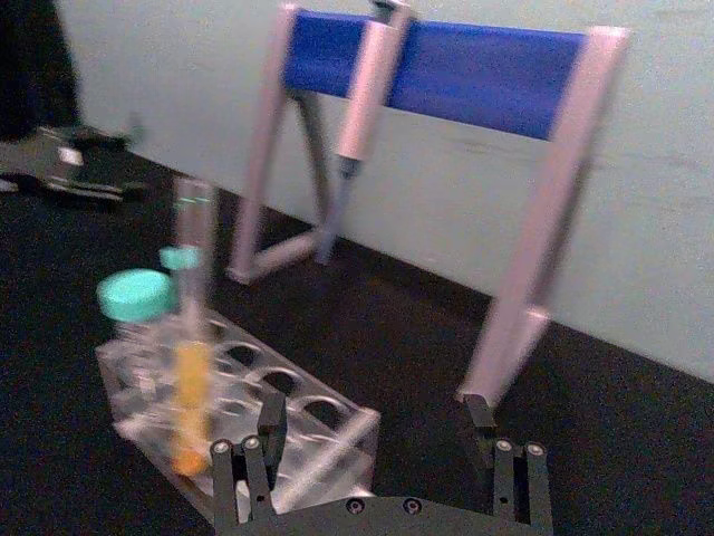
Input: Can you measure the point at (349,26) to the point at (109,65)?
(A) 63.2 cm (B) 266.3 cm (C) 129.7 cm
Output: A
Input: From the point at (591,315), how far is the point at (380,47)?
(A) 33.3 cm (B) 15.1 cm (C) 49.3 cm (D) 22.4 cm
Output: A
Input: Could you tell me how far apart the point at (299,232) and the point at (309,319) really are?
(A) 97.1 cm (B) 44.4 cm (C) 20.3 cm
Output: C
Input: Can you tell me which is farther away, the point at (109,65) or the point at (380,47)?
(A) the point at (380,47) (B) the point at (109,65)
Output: B
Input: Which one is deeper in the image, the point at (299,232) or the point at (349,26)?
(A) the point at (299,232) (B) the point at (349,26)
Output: A
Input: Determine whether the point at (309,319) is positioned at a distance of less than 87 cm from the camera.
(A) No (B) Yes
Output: B
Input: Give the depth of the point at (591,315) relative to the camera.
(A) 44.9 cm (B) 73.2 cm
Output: A
